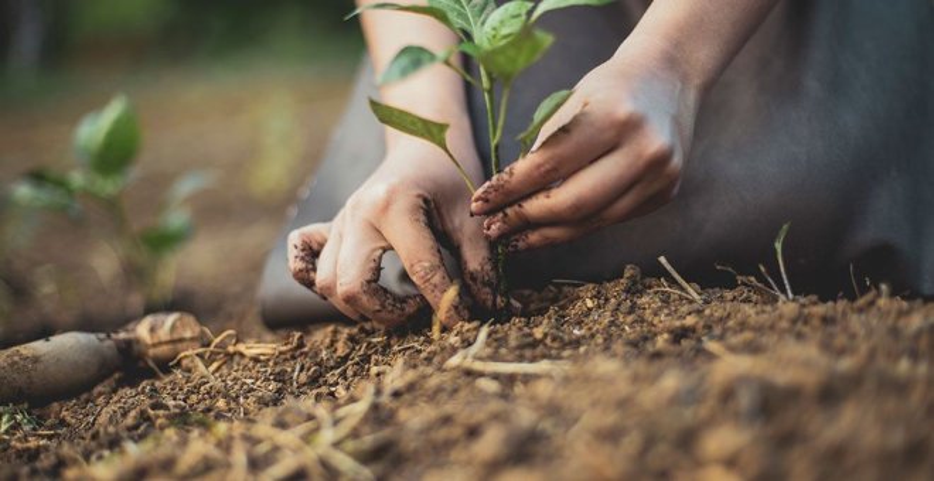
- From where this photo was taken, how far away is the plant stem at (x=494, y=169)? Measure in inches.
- 22.8 in
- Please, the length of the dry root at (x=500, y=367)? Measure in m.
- 0.054 m
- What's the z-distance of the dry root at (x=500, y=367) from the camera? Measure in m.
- 0.520 m
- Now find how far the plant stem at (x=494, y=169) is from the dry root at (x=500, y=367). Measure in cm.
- 11.0 cm
